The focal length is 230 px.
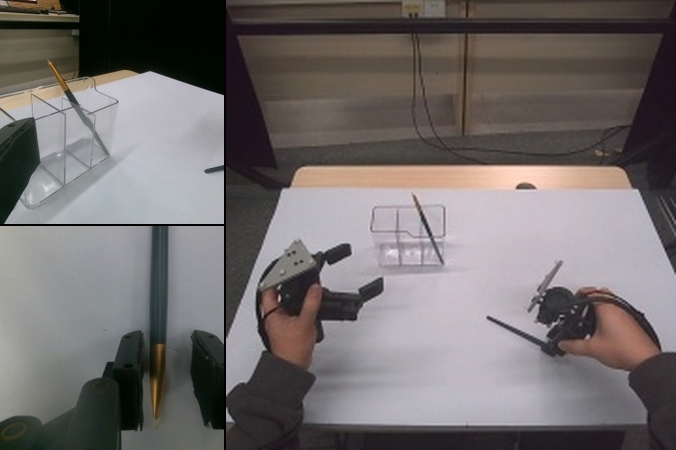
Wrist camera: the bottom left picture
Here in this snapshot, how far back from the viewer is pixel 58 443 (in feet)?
0.19

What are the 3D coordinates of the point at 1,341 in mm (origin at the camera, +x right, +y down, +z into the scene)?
(-54, 2, 123)

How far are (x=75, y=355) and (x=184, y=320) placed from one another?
0.185ft

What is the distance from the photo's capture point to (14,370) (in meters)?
0.12

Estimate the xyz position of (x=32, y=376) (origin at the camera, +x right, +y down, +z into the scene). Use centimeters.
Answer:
(-3.9, 1.9, 12.3)

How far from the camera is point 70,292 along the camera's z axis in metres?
0.11

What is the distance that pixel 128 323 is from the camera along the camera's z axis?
0.11 metres

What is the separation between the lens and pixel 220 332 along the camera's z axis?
4.11 inches

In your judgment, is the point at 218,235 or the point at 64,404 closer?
the point at 218,235

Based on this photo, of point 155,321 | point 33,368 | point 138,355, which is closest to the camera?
point 138,355

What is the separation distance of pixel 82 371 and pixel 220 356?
0.07m

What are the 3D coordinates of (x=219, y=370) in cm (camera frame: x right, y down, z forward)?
(3.2, 1.0, 6.4)

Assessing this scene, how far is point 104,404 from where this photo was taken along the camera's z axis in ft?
0.20

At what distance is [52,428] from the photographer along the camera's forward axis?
6.1 cm

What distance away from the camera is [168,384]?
11.2cm

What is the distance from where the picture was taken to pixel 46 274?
0.374ft

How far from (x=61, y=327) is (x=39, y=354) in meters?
0.02

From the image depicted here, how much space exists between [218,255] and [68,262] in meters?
0.07

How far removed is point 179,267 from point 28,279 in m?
0.07

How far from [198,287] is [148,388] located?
0.06m

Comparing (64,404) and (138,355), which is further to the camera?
(64,404)

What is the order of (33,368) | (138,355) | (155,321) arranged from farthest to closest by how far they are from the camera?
(33,368) > (155,321) > (138,355)
